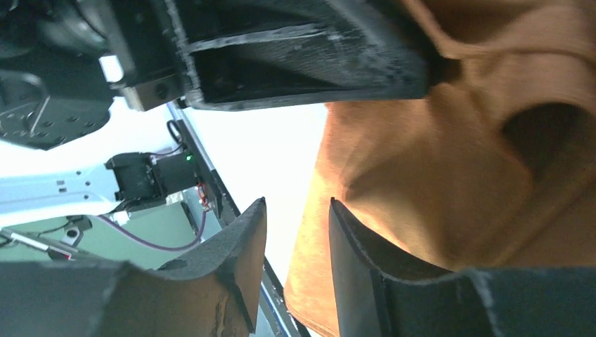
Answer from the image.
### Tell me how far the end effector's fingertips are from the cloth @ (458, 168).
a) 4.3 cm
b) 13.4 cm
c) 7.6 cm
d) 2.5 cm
c

